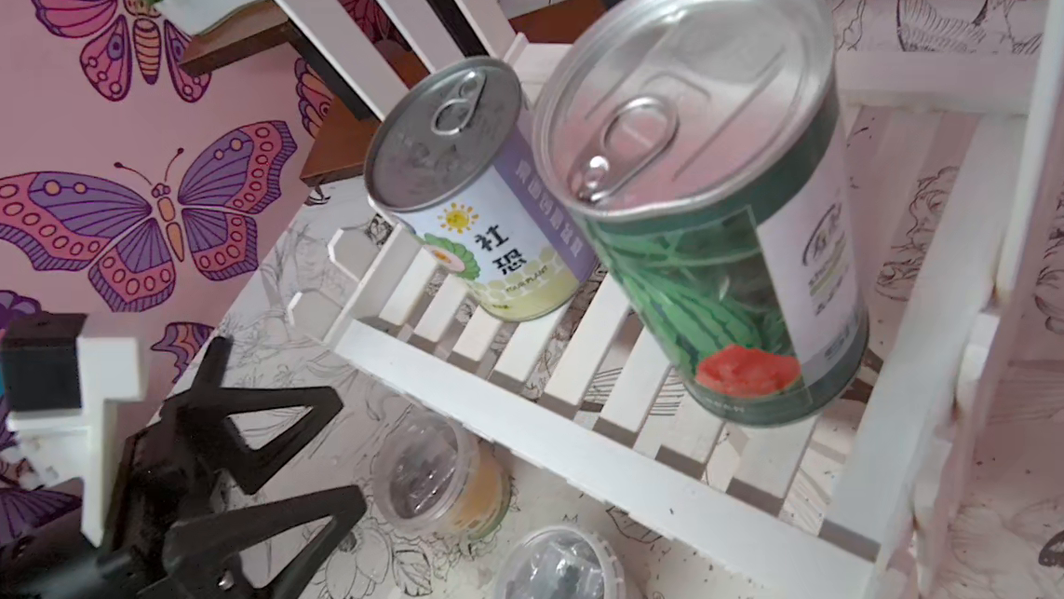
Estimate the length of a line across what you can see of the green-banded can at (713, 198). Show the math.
Actual span ≈ 6.7 cm
Edges: (573, 215), (847, 182)
Apparent span = √((847 − 573)² + (215 − 182)²) = 276 px
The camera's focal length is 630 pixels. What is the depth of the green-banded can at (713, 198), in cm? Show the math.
Depth = focal length × actual span ÷ apparent span = 630 × 6.7 ÷ 276 = 15.3 cm
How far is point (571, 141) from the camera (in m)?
0.160
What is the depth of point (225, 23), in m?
0.566
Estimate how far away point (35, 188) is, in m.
0.580
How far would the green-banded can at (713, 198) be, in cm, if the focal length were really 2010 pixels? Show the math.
Depth = focal length × actual span ÷ apparent span = 2010 × 6.7 ÷ 276 = 48.8 cm
